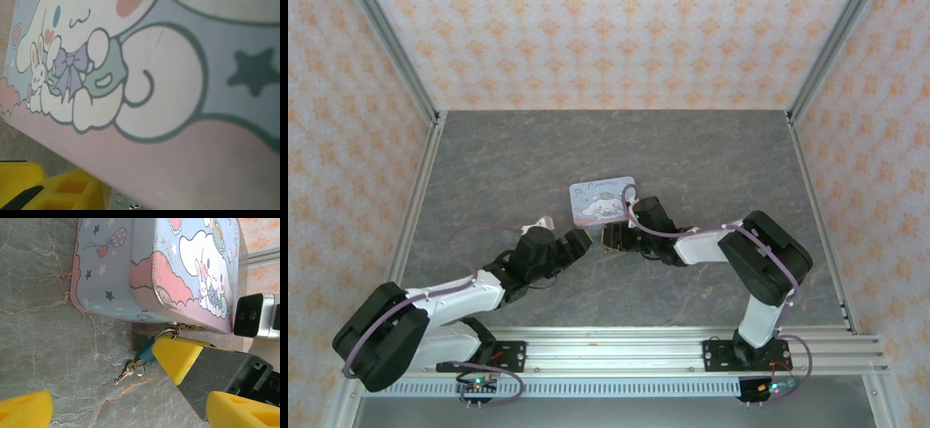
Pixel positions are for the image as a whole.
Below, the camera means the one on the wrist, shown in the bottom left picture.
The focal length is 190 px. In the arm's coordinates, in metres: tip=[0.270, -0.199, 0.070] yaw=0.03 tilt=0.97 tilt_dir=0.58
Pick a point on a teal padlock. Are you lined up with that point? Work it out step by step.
Teal padlock: at (145, 351)
Spot straight below the gripper: (63, 380)
Error right in the image ≈ 0.079 m
Error up in the image ≈ 0.013 m
Image right, in the arm's axes = (cos(yaw), sin(yaw)) = (cos(0.03), sin(0.03)) = (1.000, 0.030)
Image up, in the arm's axes = (-sin(yaw), cos(yaw)) = (-0.030, 1.000)
Move = error right × image right + error up × image up = 0.079 × (1.000, 0.030) + 0.013 × (-0.030, 1.000) = (0.079, 0.015) m
New position = tip + move = (0.270, -0.199) + (0.079, 0.015) = (0.349, -0.184) m
Length of the move = √(0.079² + 0.015²) = 0.080 m
Lined up (within 0.02 m)? 0.080 ≥ 0.02, so no
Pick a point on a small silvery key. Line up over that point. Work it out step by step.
Small silvery key: at (124, 375)
Spot straight below the gripper: (63, 380)
Error right in the image ≈ 0.064 m
Error up in the image ≈ -0.010 m (measured parallel to the ground, though from here the point appears above the landing spot)
Image right, in the arm's axes = (cos(yaw), sin(yaw)) = (cos(0.03), sin(0.03)) = (1.000, 0.030)
Image up, in the arm's axes = (-sin(yaw), cos(yaw)) = (-0.030, 1.000)
Move = error right × image right + error up × image up = 0.064 × (1.000, 0.030) + (-0.010) × (-0.030, 1.000) = (0.064, -0.008) m
New position = tip + move = (0.270, -0.199) + (0.064, -0.008) = (0.334, -0.207) m
Length of the move = √(0.064² + (-0.008)²) = 0.064 m
Lined up before the move (within 0.02 m)? 0.064 ≥ 0.02, so no
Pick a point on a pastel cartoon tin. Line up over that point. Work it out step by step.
Pastel cartoon tin: at (186, 260)
Spot straight below the gripper: (63, 380)
Error right in the image ≈ 0.034 m
Error up in the image ≈ 0.075 m
Image right, in the arm's axes = (cos(yaw), sin(yaw)) = (cos(0.03), sin(0.03)) = (1.000, 0.030)
Image up, in the arm's axes = (-sin(yaw), cos(yaw)) = (-0.030, 1.000)
Move = error right × image right + error up × image up = 0.034 × (1.000, 0.030) + 0.075 × (-0.030, 1.000) = (0.032, 0.076) m
New position = tip + move = (0.270, -0.199) + (0.032, 0.076) = (0.302, -0.123) m
Length of the move = √(0.032² + 0.076²) = 0.082 m
Lined up before the move (within 0.02 m)? 0.082 ≥ 0.02, so no
